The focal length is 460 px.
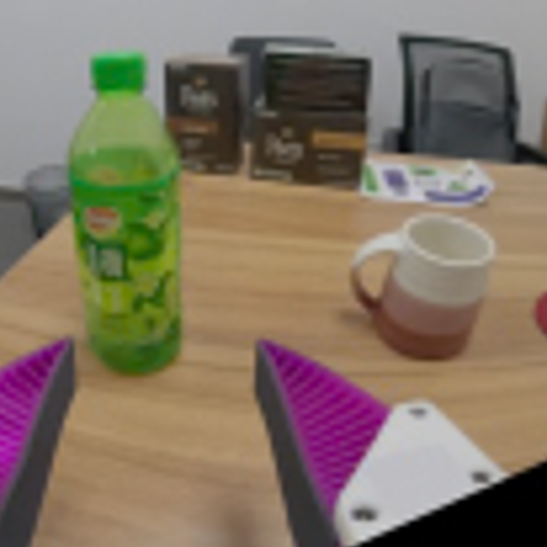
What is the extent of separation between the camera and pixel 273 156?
0.560 metres

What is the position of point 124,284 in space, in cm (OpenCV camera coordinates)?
(-8.1, 0.7, 24.8)

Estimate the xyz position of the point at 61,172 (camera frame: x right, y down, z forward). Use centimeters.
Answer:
(-94.0, -43.0, 187.5)

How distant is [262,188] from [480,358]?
0.342 meters

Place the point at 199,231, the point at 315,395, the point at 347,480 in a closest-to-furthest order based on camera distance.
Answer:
1. the point at 347,480
2. the point at 315,395
3. the point at 199,231

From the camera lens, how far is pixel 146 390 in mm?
284

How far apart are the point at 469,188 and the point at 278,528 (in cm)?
52.3

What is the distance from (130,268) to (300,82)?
36.5cm

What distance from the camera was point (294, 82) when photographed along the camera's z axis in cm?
51.3

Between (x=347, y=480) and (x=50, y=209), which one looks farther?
(x=50, y=209)

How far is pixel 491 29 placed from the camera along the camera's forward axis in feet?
4.842

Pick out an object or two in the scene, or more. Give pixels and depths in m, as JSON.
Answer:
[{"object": "green bottle", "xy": [124, 220], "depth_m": 0.227}, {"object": "mug", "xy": [422, 278], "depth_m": 0.290}]

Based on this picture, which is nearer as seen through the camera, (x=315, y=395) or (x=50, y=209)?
(x=315, y=395)

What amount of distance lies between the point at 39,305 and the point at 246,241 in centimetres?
20.5

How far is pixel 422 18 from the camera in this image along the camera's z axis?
1484 mm

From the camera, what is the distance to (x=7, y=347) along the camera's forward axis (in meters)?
0.292

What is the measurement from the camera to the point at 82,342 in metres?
0.310

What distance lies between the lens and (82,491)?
21.4 cm
